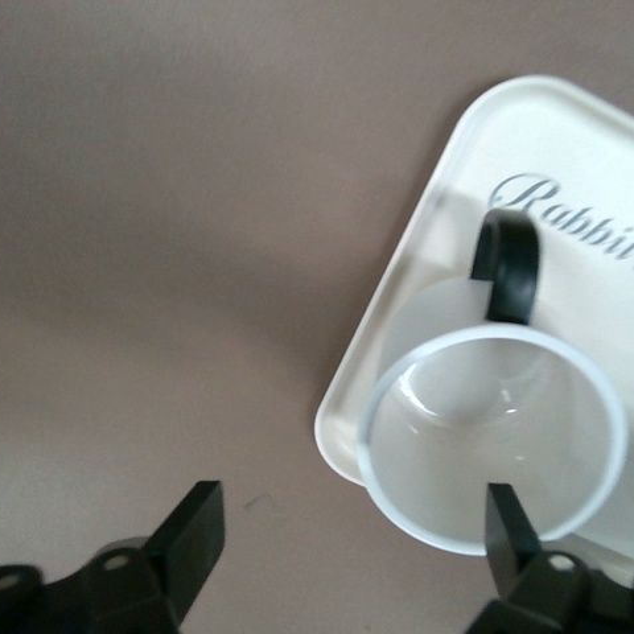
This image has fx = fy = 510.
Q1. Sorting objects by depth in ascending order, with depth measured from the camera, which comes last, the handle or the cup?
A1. The cup.

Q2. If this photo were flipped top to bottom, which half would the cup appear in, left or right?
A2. Right.

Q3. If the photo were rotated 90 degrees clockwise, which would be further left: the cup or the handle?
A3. The cup.

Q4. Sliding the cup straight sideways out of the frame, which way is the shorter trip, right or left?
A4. Right.

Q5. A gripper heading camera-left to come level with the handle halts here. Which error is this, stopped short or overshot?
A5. Overshot.

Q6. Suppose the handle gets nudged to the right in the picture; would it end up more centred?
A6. No.

